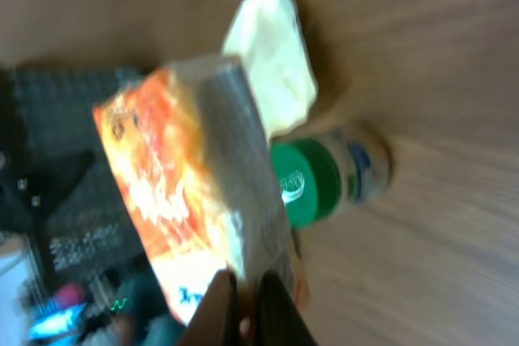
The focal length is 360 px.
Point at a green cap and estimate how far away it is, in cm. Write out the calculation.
Position in the image: (303, 162)
Edge pixels: (298, 141), (320, 217)
Size in pixels = √((320 - 298)² + (217 - 141)²) = 79 px
True size ≈ 5.8 cm
Depth = focal length × true size / size in pixels = 360 × 5.8 / 79 = 26.4 cm
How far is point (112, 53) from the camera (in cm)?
87.1
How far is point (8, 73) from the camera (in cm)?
54.6
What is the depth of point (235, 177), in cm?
8.9
